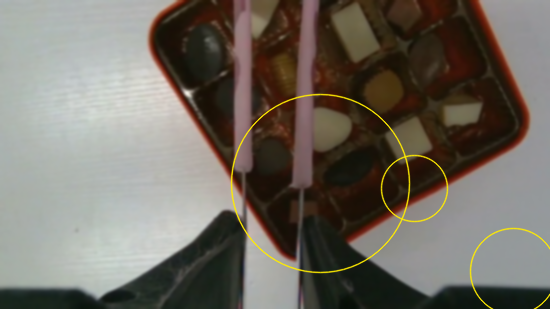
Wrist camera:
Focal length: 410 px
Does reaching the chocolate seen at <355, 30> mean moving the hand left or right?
right
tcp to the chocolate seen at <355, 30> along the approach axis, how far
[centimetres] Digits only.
16.4
